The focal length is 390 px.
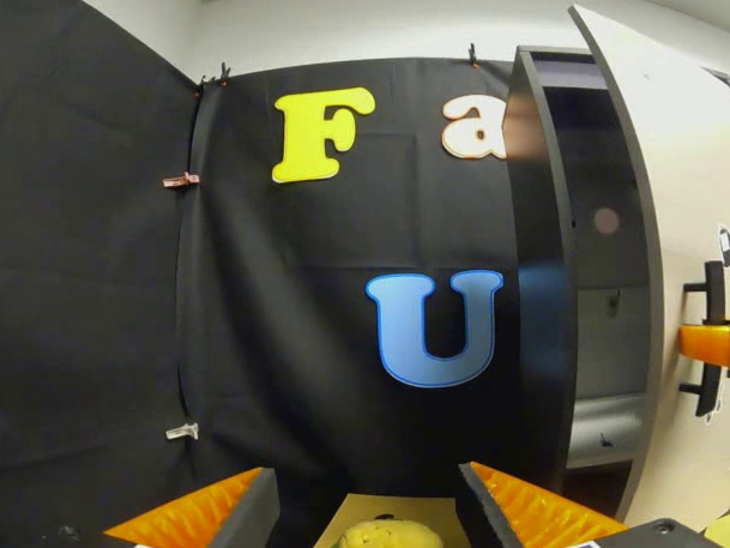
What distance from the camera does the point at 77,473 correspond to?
479 millimetres

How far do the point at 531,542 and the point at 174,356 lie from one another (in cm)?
97.2

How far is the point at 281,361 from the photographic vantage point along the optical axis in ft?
3.004

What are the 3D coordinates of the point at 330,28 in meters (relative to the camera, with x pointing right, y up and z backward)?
(-0.116, 0.938, -1.033)

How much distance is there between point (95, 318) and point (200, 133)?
26.38 inches

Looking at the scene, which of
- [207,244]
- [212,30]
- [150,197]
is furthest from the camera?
[212,30]

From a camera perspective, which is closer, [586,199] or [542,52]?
[542,52]

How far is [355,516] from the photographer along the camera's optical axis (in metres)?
0.750

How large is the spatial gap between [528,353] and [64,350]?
85.3cm

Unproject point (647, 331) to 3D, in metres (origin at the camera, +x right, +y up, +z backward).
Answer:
(0.578, -0.126, -0.619)

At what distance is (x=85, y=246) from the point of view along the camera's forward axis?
61.9 centimetres

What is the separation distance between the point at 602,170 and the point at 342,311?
70.5cm

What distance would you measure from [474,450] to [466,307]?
416 mm

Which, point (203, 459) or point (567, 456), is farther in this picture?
point (203, 459)

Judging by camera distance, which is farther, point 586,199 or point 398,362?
point 398,362

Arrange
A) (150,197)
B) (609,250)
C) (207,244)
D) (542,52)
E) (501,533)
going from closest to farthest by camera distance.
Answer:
1. (501,533)
2. (542,52)
3. (609,250)
4. (150,197)
5. (207,244)

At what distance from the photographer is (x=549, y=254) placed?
46.0 centimetres

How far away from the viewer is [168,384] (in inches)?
32.65

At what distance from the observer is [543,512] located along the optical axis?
0.091 meters

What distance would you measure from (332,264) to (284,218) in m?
0.184

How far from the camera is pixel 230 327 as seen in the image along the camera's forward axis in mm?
933

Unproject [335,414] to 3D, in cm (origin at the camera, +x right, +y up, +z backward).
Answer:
(-7.5, -39.7, -89.5)

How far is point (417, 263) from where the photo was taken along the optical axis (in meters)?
0.915
